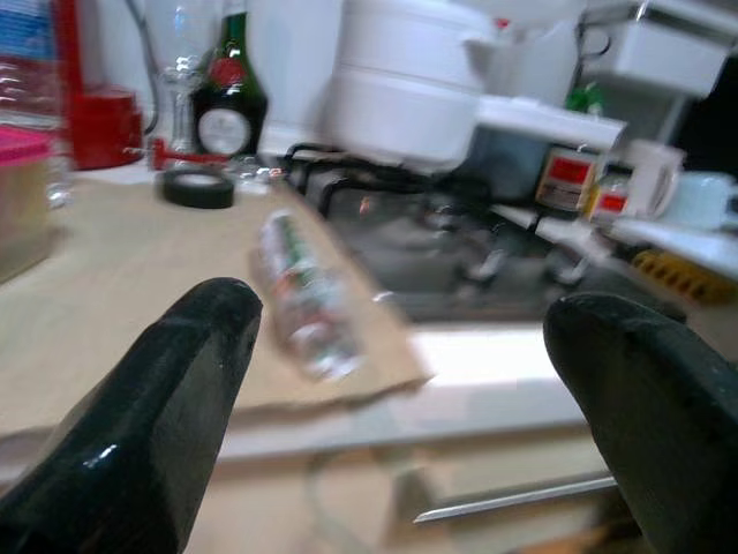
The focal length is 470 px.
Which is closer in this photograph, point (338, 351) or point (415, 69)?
point (338, 351)

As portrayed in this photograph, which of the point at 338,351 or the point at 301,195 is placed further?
the point at 301,195

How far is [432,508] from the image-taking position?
269mm

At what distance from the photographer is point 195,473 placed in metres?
0.071

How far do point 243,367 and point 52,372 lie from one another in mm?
124

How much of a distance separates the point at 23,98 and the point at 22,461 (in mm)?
261

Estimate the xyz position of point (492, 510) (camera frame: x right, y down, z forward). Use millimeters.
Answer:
(76, 141, 273)

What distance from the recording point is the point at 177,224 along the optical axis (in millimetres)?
349

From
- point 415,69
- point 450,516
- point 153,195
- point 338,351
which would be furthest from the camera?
point 415,69

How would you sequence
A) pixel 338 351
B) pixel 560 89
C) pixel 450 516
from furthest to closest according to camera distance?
pixel 560 89, pixel 450 516, pixel 338 351

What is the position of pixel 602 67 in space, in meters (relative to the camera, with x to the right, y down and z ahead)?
(0.357, -0.309, 0.685)

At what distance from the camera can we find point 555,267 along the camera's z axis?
0.348 m

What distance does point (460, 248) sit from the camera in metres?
0.372

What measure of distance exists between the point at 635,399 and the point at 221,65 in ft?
1.891

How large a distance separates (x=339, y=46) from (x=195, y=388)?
0.572 meters

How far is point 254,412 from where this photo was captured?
189mm

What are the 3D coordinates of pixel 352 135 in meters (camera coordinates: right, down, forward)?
(-0.015, -0.163, 0.546)

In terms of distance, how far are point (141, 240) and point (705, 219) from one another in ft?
2.432

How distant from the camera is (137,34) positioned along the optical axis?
1.763 ft

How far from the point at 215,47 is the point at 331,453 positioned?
19.70 inches

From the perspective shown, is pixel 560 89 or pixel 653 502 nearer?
pixel 653 502

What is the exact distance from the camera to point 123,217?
344mm

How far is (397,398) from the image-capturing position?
0.213 meters
